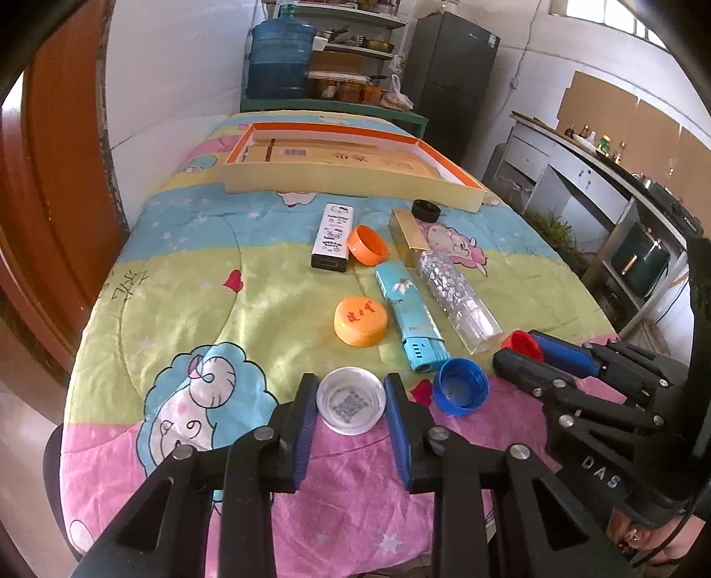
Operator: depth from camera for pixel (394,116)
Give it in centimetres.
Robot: 96.1 cm
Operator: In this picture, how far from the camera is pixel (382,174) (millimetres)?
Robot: 253 mm
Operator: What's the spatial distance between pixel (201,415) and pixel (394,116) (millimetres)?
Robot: 1263 mm
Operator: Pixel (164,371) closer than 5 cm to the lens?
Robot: no
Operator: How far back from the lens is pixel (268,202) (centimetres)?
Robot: 23.1 cm
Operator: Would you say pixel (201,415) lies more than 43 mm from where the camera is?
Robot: yes
